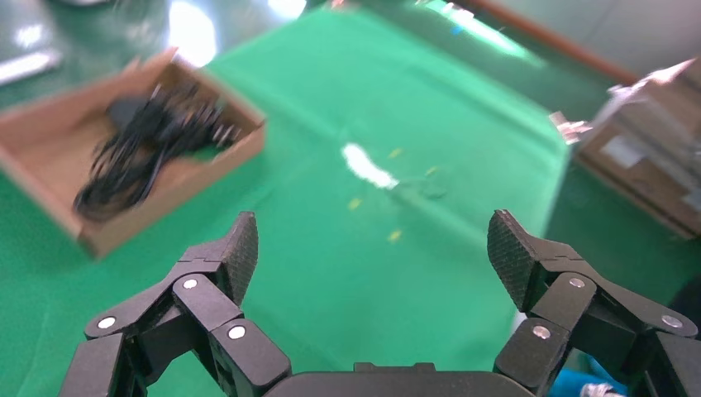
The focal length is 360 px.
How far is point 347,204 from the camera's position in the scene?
0.483m

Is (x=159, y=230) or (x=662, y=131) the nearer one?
(x=159, y=230)

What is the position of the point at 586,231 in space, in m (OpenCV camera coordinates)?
(1.076, 0.130, 1.635)

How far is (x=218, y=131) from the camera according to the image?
0.484 m

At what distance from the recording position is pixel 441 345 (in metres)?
0.399

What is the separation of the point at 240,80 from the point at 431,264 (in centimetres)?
41.4

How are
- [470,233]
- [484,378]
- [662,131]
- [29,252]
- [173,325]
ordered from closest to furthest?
[484,378] → [173,325] → [29,252] → [470,233] → [662,131]

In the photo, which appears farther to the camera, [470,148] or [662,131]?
[662,131]

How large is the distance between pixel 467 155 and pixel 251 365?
579 millimetres

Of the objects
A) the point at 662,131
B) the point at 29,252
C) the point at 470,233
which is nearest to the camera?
the point at 29,252

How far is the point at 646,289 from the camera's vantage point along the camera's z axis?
1527 mm

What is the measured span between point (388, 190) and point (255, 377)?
451 millimetres

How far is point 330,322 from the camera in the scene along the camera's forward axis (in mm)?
384

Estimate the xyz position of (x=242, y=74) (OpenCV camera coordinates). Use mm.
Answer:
(-180, -213, 592)

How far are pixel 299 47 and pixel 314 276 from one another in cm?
45.7

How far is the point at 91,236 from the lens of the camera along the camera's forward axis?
344 millimetres

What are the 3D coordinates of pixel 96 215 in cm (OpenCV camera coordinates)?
(-27.6, 1.4, 38.5)

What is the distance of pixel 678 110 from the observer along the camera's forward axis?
148.8 cm

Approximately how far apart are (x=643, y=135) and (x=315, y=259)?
184.3 centimetres

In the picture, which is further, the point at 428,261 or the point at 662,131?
the point at 662,131

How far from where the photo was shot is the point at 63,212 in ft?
1.112

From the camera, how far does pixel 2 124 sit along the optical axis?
387mm

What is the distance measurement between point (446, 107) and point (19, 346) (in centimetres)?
65.9
